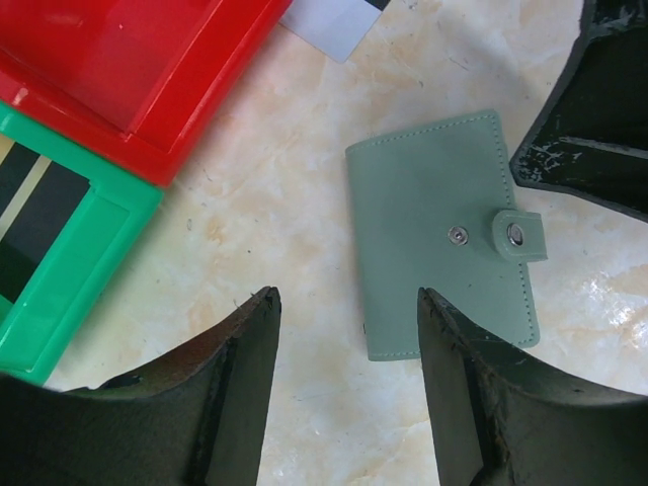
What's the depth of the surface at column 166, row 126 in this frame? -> About 20.4 cm
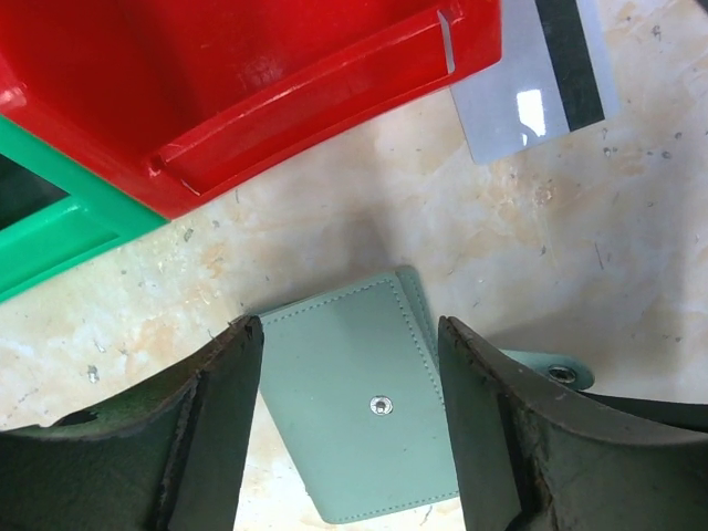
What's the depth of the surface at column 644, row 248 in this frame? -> About 18.6 cm
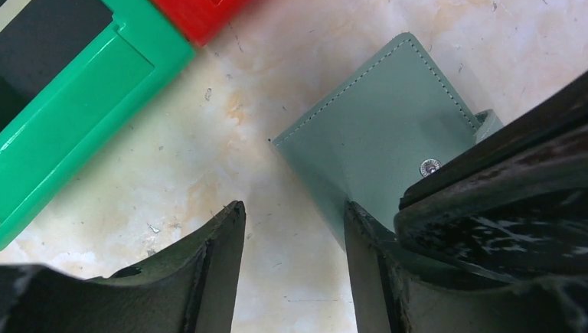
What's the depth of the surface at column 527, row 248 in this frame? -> About 6.0 cm
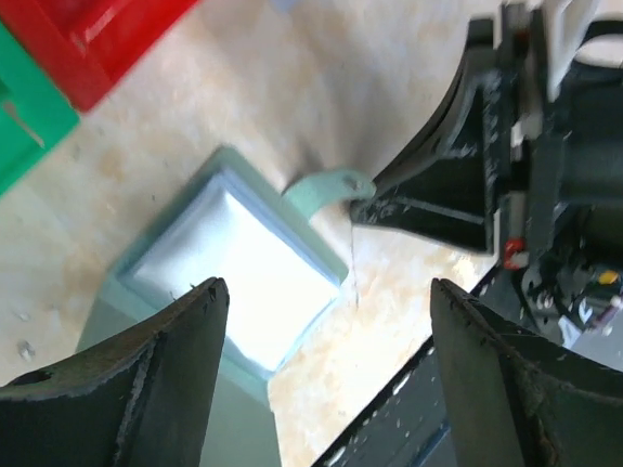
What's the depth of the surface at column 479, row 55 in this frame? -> About 17.2 cm
